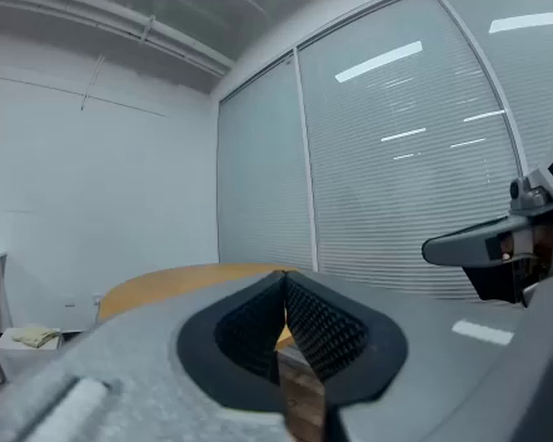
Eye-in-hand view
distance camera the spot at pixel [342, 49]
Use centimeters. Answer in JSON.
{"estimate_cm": 92}

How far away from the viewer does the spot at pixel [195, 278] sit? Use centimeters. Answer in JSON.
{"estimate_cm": 104}

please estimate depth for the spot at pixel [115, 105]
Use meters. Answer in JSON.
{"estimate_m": 1.34}

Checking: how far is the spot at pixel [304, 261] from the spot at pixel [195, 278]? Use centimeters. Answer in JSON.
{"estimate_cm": 67}

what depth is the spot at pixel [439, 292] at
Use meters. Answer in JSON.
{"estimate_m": 0.73}

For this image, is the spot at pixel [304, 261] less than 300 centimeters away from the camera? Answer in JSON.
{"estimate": true}

